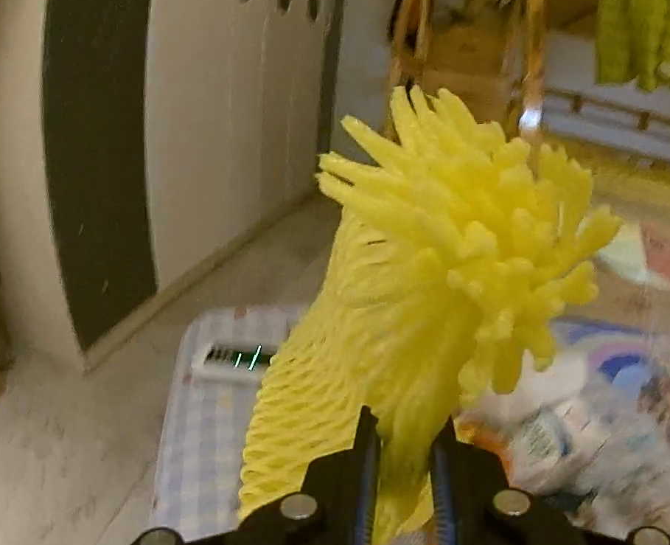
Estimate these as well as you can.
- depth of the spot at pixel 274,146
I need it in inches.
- around 83.3 inches
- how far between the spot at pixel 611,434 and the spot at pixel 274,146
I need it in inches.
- around 78.7 inches
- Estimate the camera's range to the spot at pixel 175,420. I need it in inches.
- around 15.4 inches
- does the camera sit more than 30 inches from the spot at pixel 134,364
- yes
